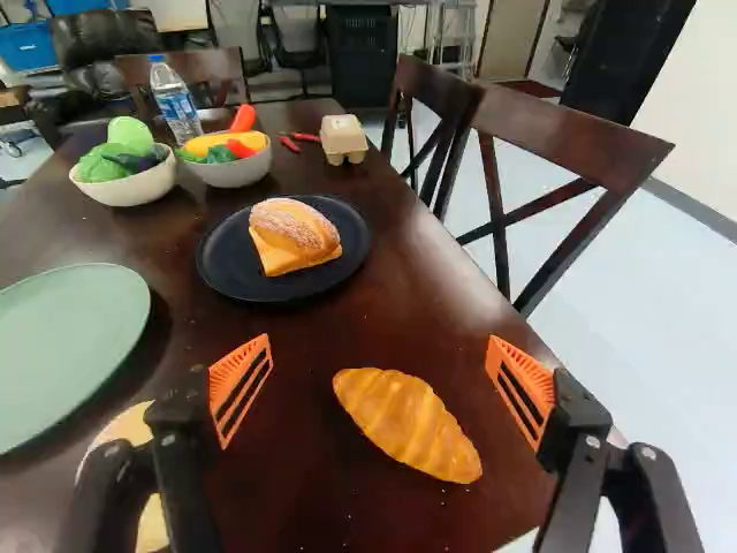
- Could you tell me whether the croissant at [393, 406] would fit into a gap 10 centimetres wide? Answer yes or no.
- yes
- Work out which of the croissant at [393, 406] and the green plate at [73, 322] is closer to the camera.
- the croissant
